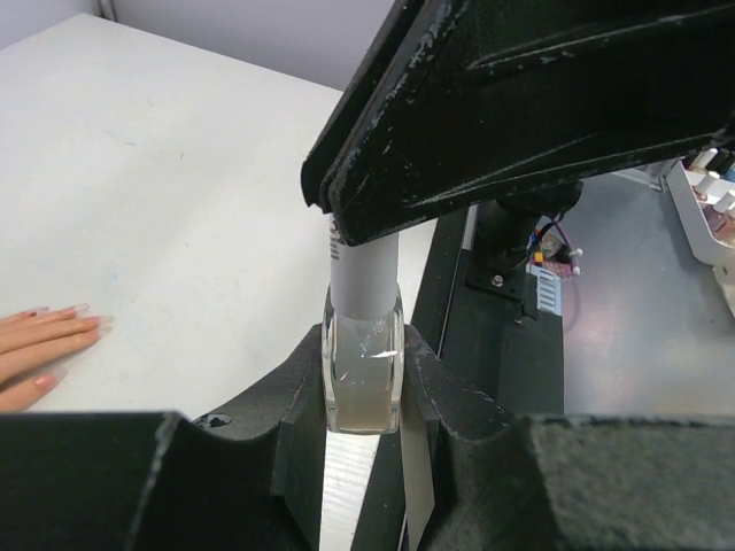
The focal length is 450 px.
- From the surface at (37,408), how far is the surface at (325,276)? A rough figure will do.
- About 28 centimetres, straight-line.
- Estimate how far from the lens the surface at (250,304) is. A rough figure will do.
- About 46 centimetres.
- The surface at (608,355) or the surface at (37,408), which one's closer?
- The surface at (37,408), by the look of it.
- How far back from the lens is the surface at (250,425)? A rough figure will do.
- The depth is 7 centimetres.
- distance from the surface at (250,304) to the surface at (608,355)? A rough figure will do.
- Close to 39 centimetres.
- Is the surface at (325,276) out past 100 centimetres from the camera? Reply YES or NO.
- NO.
- The surface at (47,167) or the surface at (519,379), which one's closer?
- The surface at (519,379) is closer to the camera.
- Measure the straight-line distance from the surface at (47,167) to the surface at (250,425). A rough figure will do.
- About 61 centimetres.
